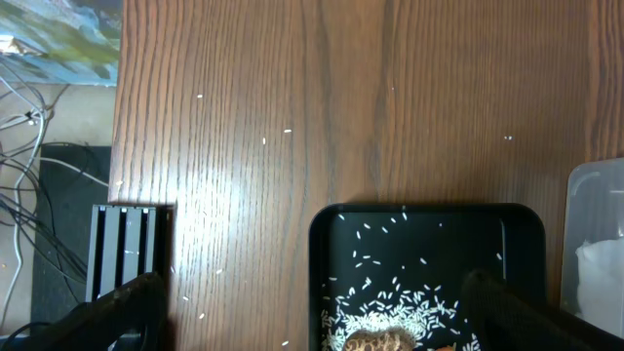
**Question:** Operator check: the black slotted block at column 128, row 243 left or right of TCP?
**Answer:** left

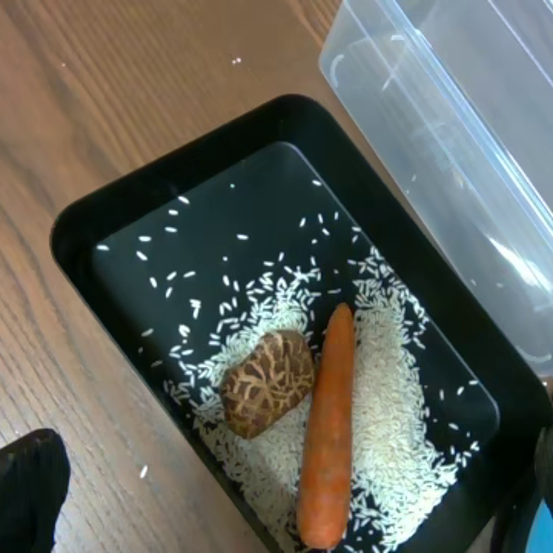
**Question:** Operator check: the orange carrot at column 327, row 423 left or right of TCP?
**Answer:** right

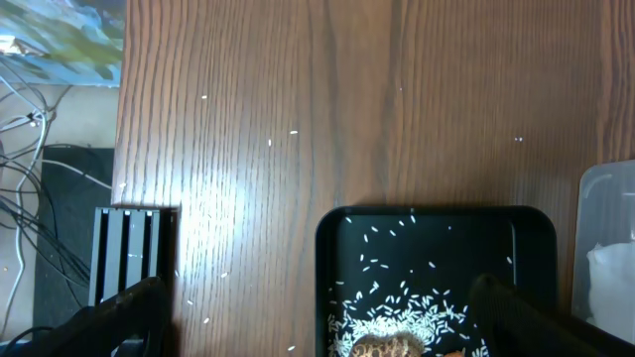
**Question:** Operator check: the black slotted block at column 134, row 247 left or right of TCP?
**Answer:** left

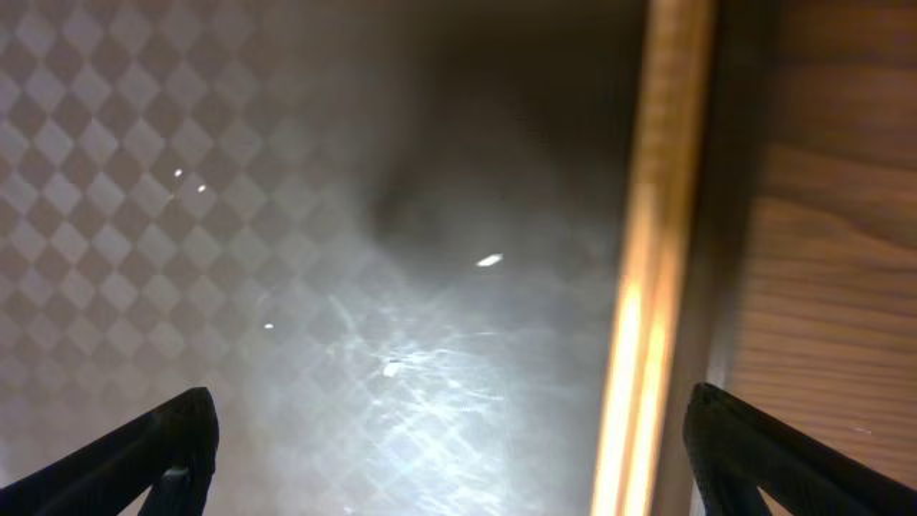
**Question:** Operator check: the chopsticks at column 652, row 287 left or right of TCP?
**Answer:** right

